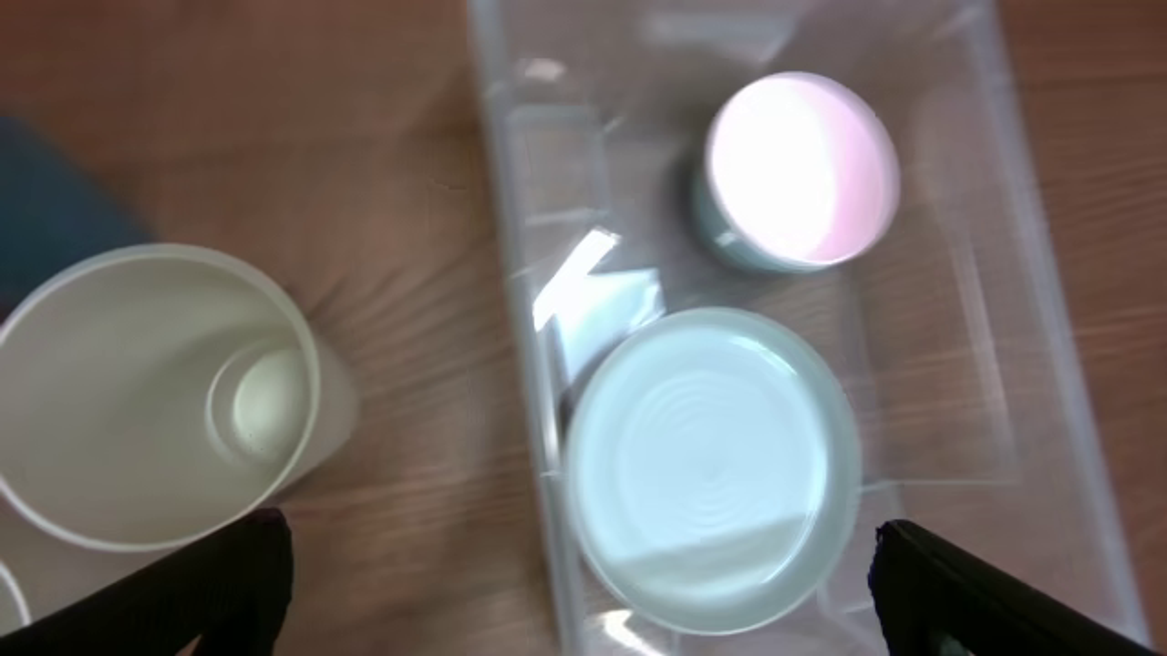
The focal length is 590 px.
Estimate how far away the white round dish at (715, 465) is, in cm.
37.1
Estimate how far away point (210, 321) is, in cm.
24.5
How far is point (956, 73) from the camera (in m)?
0.332
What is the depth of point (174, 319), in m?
0.225
